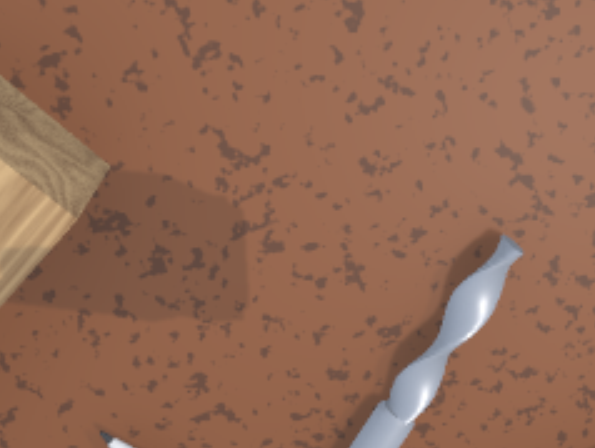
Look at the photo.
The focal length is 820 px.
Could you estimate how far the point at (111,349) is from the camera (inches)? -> 9.4 in
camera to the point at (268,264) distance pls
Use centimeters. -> 23.1 cm
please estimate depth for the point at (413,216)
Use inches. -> 9.0 in
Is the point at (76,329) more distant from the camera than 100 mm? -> yes
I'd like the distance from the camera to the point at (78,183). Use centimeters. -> 19.6 cm
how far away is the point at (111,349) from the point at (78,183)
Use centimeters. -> 6.2 cm
